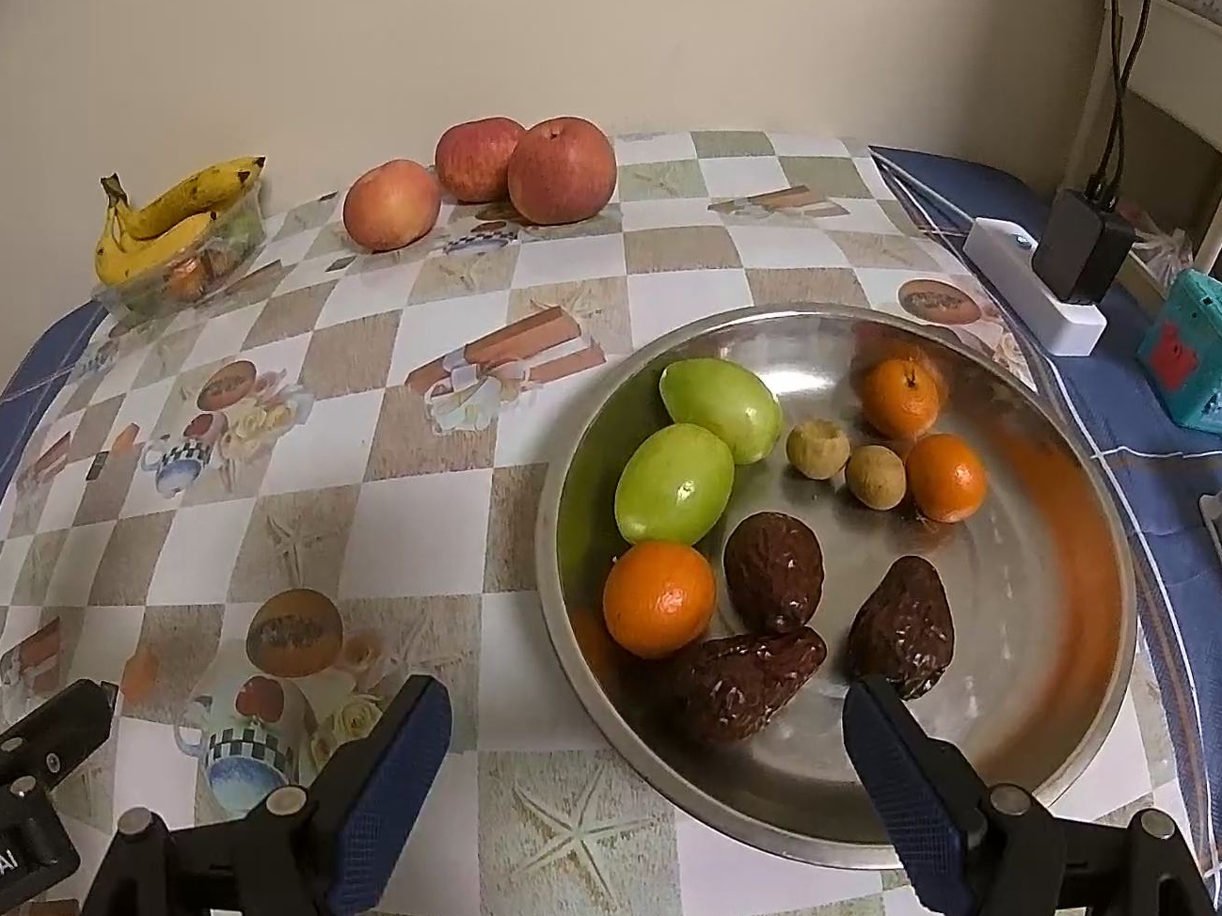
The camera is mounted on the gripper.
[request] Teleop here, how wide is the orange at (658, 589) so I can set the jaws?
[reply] Looks like 3.6 centimeters.
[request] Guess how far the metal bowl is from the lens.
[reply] About 20.7 centimeters from the camera.
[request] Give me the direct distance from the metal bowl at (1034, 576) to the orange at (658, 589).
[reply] Just about 16.5 centimeters.
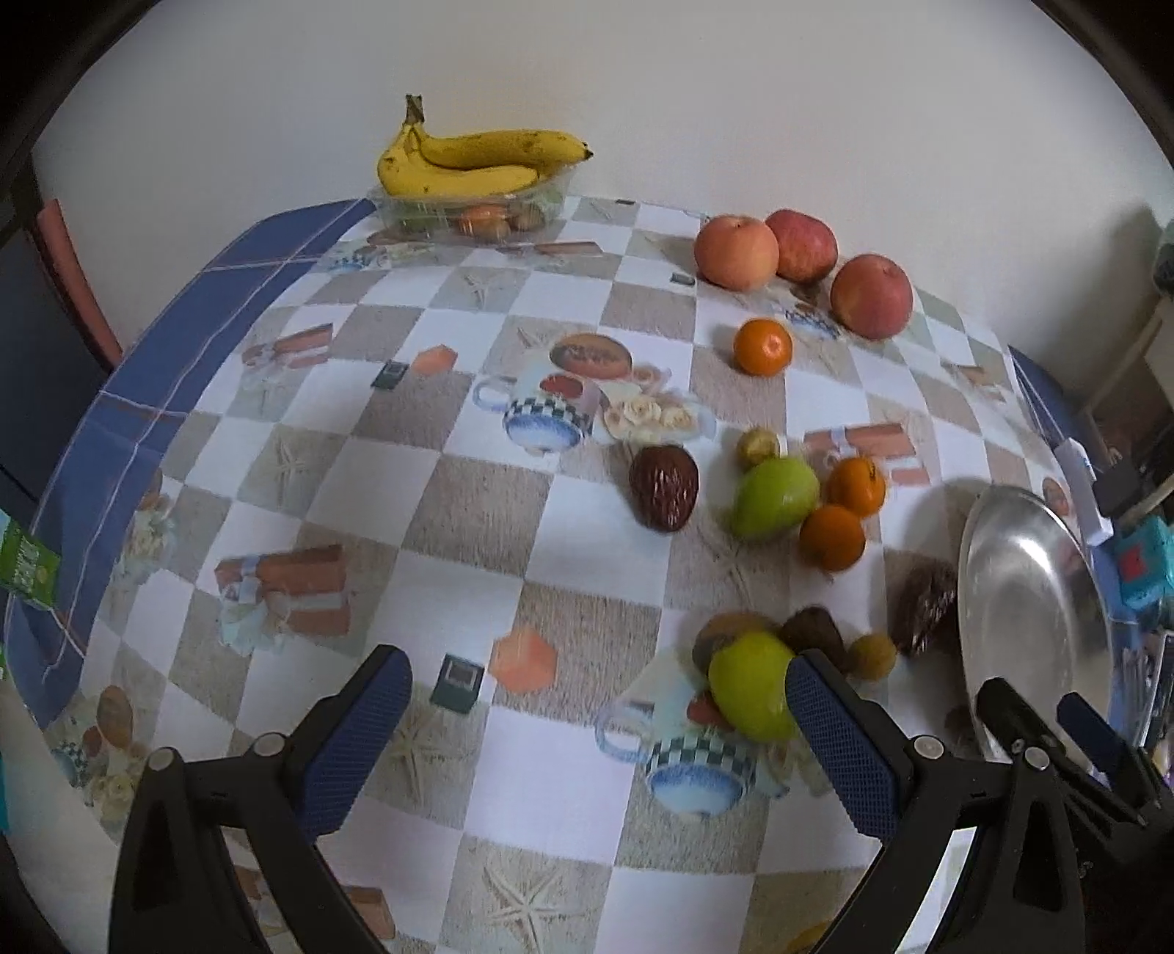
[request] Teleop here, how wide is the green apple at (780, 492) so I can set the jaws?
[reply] Looks like 3.5 centimeters.
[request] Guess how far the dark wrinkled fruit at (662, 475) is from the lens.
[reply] About 21.4 centimeters from the camera.
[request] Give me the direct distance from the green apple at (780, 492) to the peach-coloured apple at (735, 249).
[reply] Just about 22.2 centimeters.
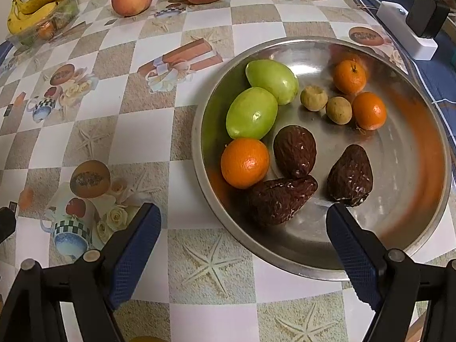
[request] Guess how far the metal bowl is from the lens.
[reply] About 20.1 centimeters from the camera.
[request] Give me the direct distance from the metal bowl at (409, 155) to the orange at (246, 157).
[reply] Just about 16.5 centimeters.
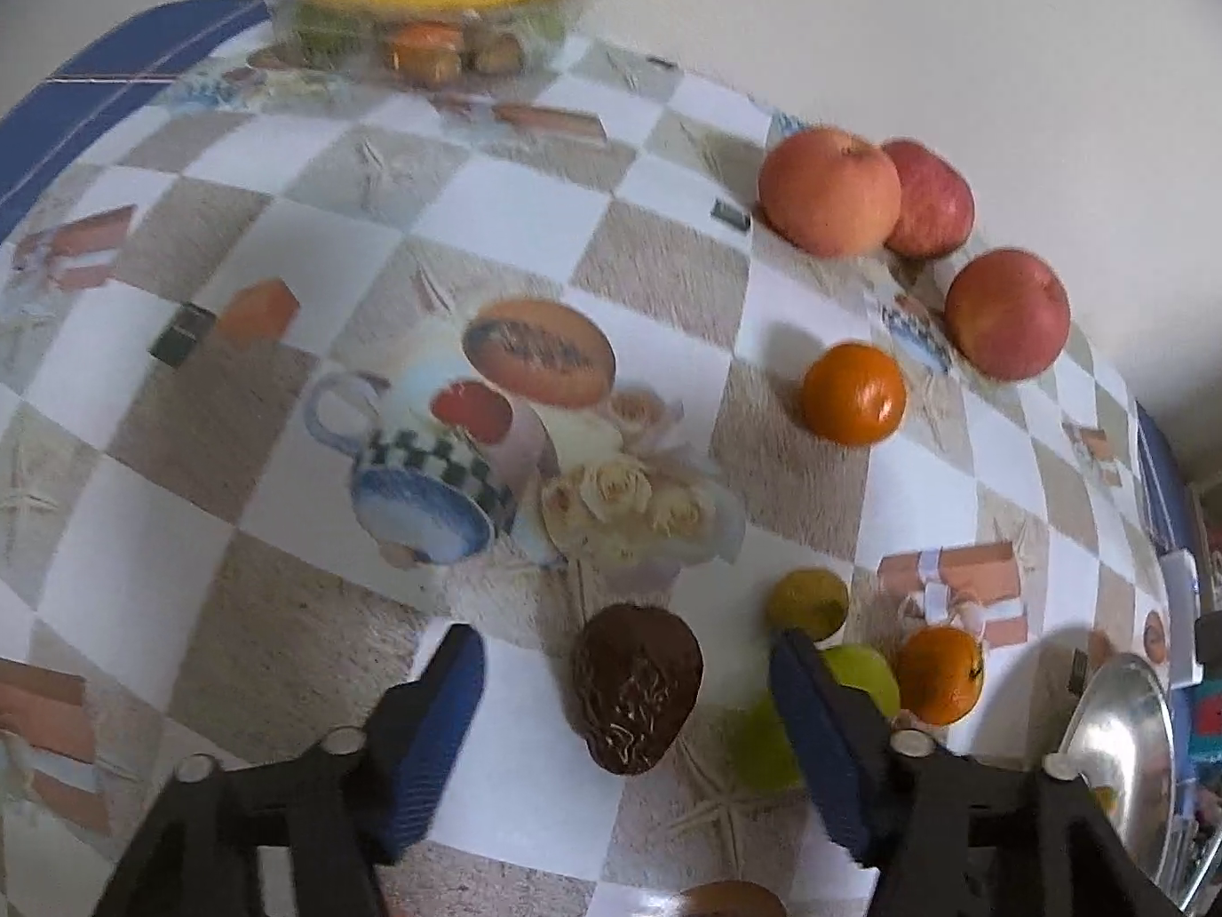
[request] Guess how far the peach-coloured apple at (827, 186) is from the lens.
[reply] About 21.0 centimeters from the camera.
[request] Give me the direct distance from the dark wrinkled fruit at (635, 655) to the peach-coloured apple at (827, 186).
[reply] Just about 21.6 centimeters.
